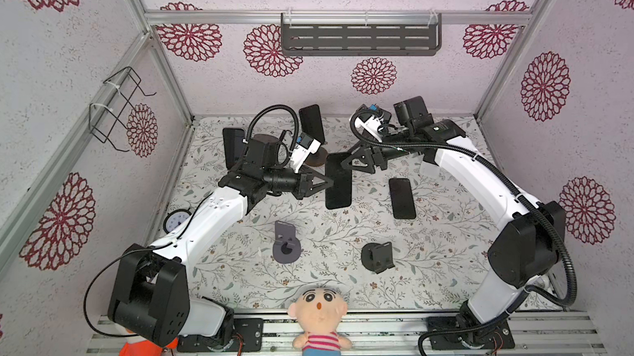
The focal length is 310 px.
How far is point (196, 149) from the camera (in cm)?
113.7
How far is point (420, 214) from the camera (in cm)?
96.8
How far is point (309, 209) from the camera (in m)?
0.981
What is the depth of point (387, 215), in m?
0.968
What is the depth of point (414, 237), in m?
0.921
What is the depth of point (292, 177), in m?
0.706
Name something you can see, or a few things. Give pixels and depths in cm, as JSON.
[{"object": "front right black stand", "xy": [374, 252], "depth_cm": 80.3}, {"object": "front left grey round stand", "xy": [286, 247], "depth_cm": 84.6}]
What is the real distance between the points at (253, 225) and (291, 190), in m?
0.309
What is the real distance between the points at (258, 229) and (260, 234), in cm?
1.7
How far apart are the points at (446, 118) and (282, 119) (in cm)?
66.2
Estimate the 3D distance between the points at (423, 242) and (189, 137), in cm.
91.9
